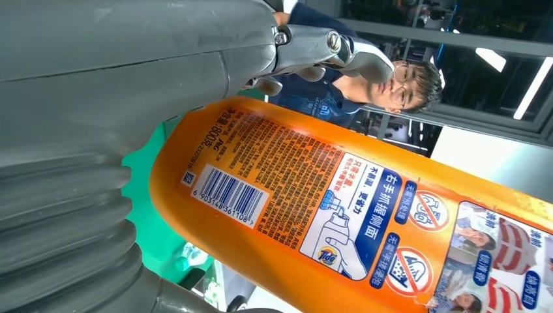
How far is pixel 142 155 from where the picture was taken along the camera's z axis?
0.491 m
